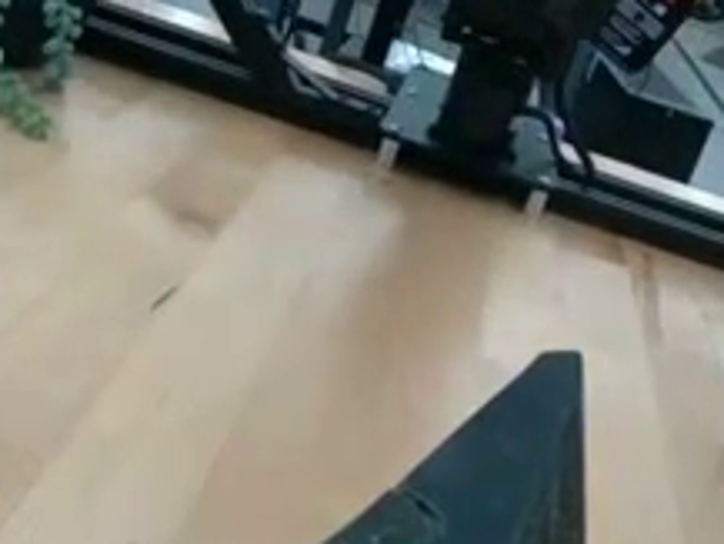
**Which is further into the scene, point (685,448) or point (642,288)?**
Farther: point (642,288)

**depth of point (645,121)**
That's 250.9 cm.

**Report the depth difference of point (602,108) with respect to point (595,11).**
195.1 cm, approximately.

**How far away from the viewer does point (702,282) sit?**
It's 72.5 cm away.

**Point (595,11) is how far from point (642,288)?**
The distance is about 19.7 cm.

